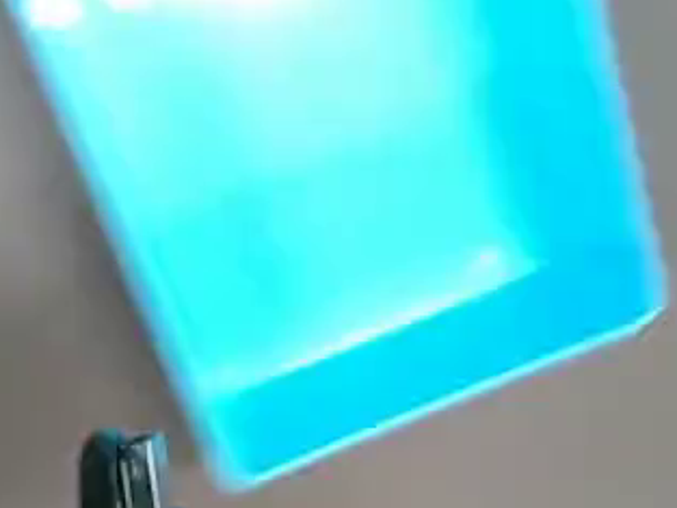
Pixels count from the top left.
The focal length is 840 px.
From the lens, the point at x=444, y=65 is about 498 millimeters away.
The camera depth at the blue box seen at x=314, y=126 is 489 millimeters.
The z-distance from the camera to the point at x=600, y=65 is 420 millimeters.
distance from the point at x=234, y=236 to the blue box seen at x=314, y=126 is roughly 77 millimeters
The vector from the point at x=556, y=100 to the point at x=600, y=65 has a length of 39 millimeters.
The depth of the point at x=556, y=100 is 456 millimeters.
distance from the point at x=109, y=491 to the point at x=444, y=65 is roughly 410 millimeters
